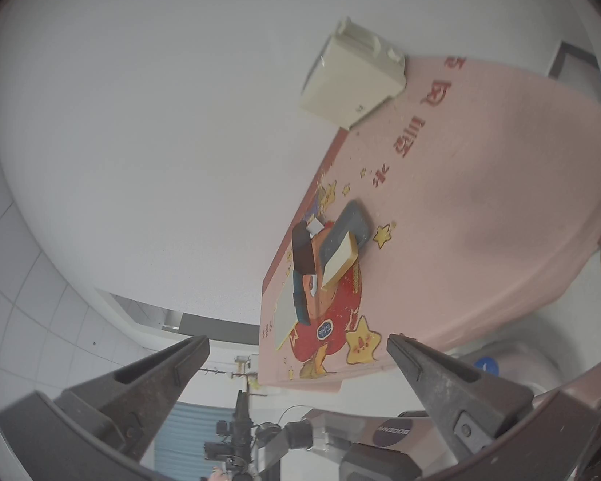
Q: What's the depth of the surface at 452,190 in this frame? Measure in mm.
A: 191 mm
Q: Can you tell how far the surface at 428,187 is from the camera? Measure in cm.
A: 23.2 cm
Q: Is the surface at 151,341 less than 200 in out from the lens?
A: yes
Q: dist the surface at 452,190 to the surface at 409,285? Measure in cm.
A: 13.3 cm
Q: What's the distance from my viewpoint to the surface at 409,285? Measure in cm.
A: 21.6 cm
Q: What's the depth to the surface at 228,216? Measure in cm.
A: 80.3 cm
